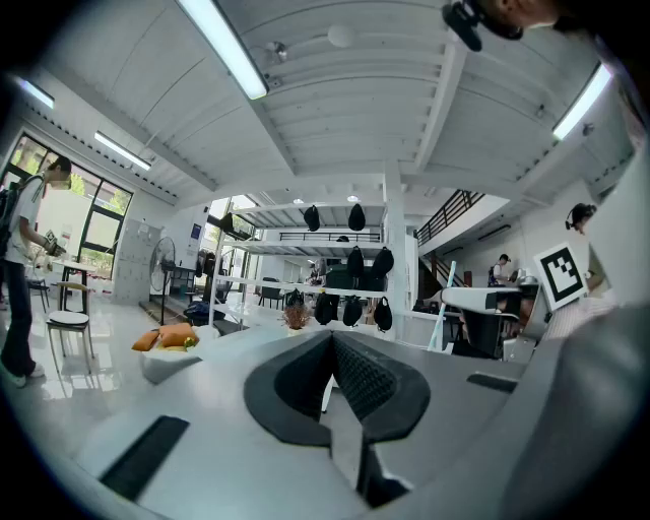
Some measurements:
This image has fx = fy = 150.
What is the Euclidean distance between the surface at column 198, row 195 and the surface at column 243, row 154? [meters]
1.96

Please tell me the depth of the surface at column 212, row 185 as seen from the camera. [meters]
2.60

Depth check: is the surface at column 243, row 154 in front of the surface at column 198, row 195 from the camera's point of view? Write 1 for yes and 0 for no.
1

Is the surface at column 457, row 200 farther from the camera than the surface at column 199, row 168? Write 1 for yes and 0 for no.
1

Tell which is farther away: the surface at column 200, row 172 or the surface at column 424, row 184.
surface at column 200, row 172

